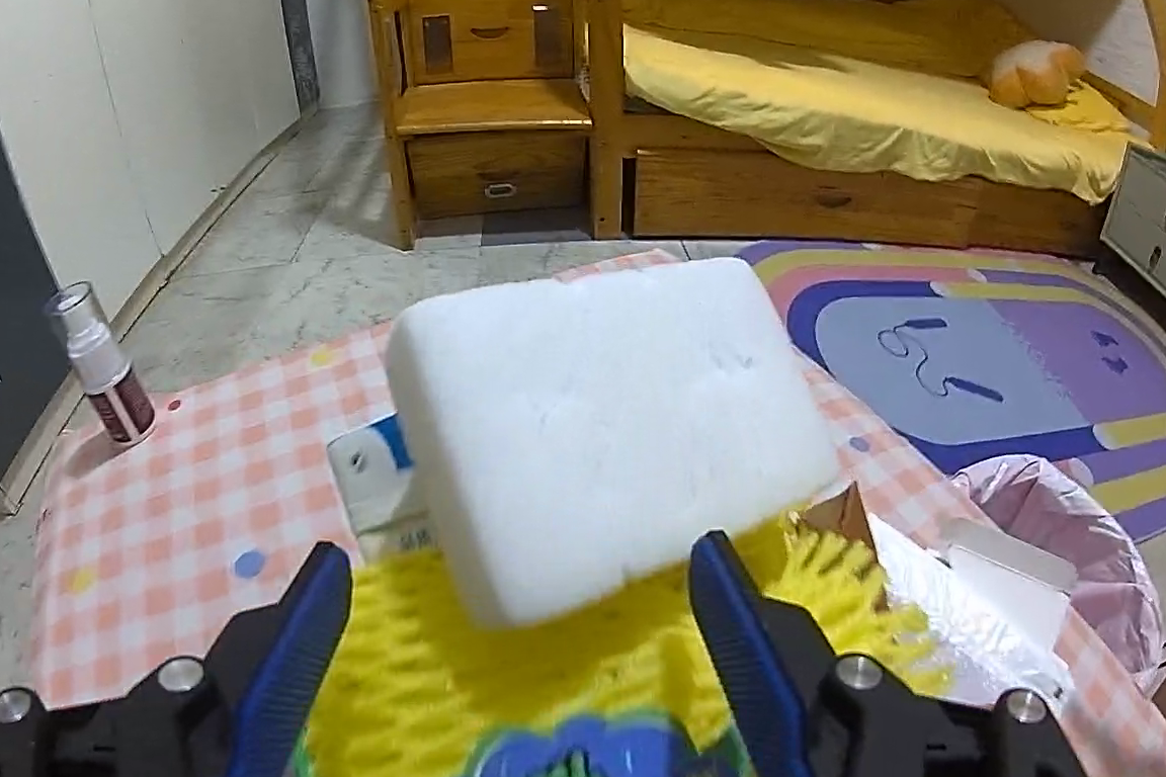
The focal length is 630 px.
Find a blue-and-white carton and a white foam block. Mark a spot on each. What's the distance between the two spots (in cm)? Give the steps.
Blue-and-white carton: pixel (369, 465), depth ≈ 16.7 cm
White foam block: pixel (602, 435), depth ≈ 12.4 cm
Difference in the image plane ≈ 5.9 cm
Depth difference = 16.7 − 12.4 = 4.3 cm
Straight-line distance = √(difference in the image plane² + depth difference²) = √(5.9² + 4.3²) = 7.3 cm
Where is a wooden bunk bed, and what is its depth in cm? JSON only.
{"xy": [876, 121], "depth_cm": 107.9}
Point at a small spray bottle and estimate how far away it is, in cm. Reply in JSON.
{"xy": [101, 364], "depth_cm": 28.2}
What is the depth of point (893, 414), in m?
0.872
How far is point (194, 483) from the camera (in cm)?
28.7
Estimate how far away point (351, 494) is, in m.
0.167
